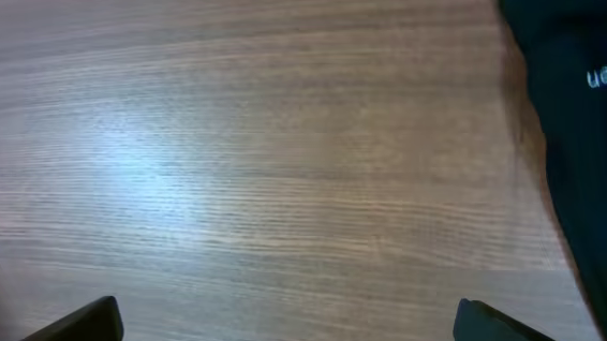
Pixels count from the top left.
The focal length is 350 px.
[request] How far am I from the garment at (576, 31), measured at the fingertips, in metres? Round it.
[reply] Approx. 0.21 m
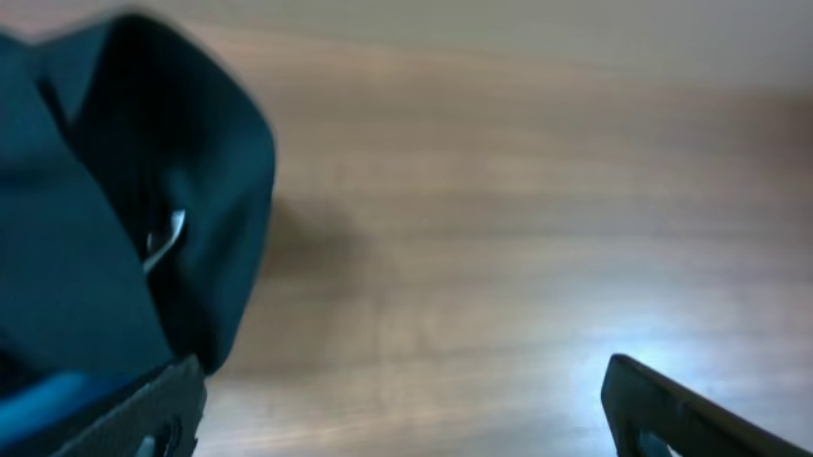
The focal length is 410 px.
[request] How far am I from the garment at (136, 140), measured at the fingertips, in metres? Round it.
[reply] Approx. 0.17 m
